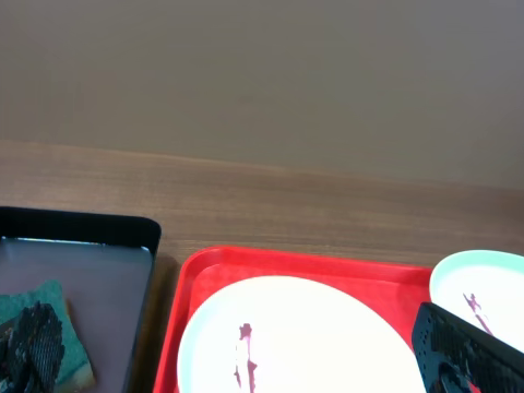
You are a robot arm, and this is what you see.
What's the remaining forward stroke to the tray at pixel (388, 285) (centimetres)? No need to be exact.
23 centimetres
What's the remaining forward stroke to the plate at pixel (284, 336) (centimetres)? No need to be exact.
15 centimetres
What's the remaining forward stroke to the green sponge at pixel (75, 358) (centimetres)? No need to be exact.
9 centimetres
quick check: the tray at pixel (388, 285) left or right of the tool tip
right
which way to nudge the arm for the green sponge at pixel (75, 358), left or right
left
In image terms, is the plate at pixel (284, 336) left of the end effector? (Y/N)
N
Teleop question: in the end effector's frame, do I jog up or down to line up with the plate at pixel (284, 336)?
down
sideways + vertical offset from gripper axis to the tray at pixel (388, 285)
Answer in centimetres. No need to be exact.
16 centimetres to the right and 18 centimetres down
